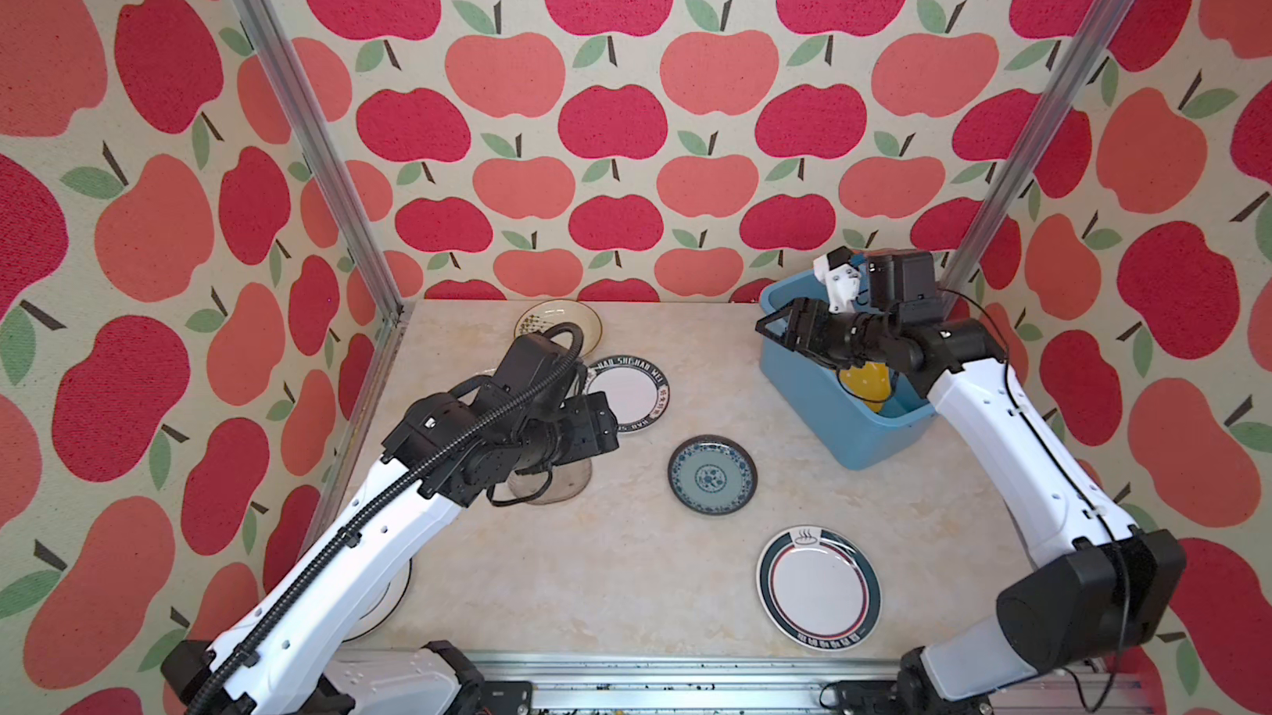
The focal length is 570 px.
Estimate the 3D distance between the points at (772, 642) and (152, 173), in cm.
96.9
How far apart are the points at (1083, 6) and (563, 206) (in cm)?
85.3
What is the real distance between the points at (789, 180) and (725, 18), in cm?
30.2
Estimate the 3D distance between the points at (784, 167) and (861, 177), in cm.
14.4
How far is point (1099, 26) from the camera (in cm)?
81.2
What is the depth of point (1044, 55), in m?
0.878
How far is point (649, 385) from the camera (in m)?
1.096
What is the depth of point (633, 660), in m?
0.818
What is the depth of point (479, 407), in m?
0.500
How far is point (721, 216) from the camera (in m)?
1.106
